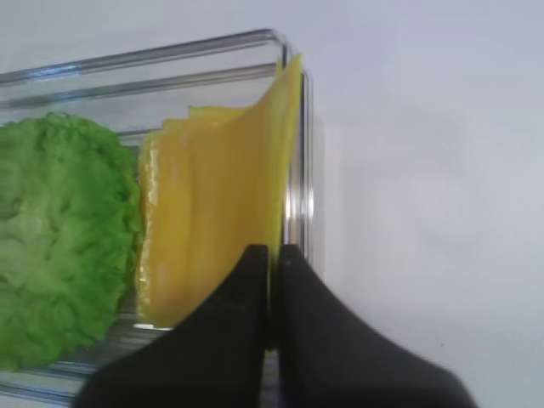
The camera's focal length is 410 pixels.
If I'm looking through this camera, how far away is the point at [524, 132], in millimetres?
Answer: 179
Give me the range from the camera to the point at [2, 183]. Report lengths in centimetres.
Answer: 20.4
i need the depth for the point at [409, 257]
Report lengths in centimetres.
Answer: 18.7
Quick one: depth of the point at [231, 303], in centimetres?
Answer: 8.3
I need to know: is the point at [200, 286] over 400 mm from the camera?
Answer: No.
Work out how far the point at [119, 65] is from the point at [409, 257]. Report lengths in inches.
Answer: 6.9
